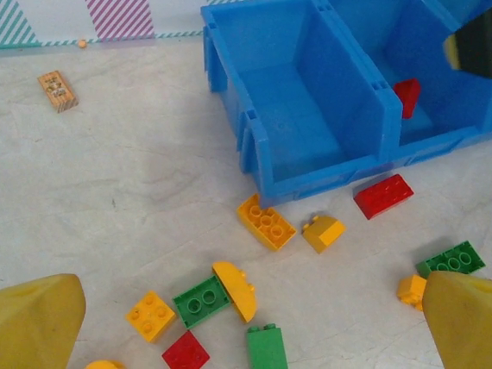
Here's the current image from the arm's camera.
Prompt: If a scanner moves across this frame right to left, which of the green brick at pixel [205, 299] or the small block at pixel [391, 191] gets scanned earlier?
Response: the small block

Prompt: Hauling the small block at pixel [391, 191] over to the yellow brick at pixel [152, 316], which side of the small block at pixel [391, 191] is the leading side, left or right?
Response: left

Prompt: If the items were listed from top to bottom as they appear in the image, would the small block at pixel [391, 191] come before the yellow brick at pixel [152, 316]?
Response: yes

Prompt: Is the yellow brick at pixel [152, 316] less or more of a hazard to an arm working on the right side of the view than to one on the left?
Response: less

